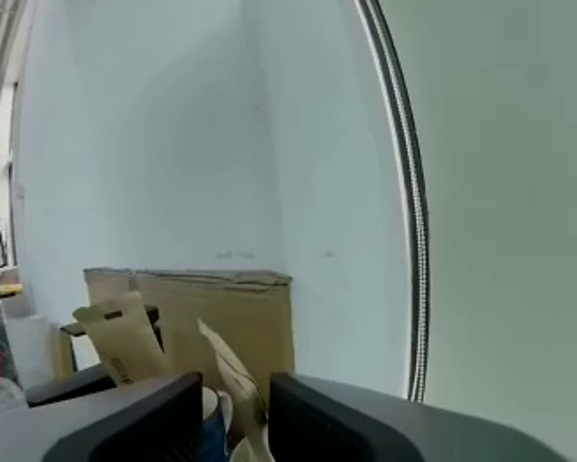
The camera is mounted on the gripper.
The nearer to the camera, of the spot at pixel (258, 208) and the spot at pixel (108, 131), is the spot at pixel (258, 208).
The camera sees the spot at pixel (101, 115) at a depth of 52.5 cm.
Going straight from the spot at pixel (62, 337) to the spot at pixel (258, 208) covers 103.8 cm.
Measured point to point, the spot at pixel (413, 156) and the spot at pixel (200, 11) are 39.2 cm apart.
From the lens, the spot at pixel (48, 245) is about 81.1 cm away.
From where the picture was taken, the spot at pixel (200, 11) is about 34.7 cm away.
